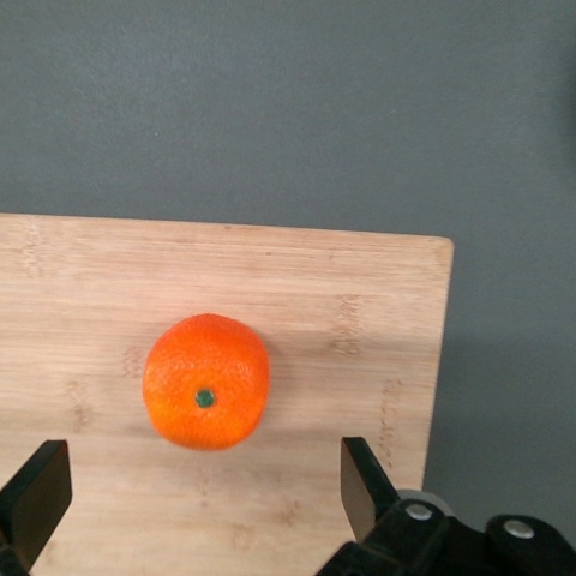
What's the distance from the claw tips to the bamboo cutting board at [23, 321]?
A. 99 mm B. 164 mm
B. 164 mm
What's the distance from the claw tips to the orange?
A. 15 mm B. 32 mm C. 64 mm D. 8 mm
C. 64 mm
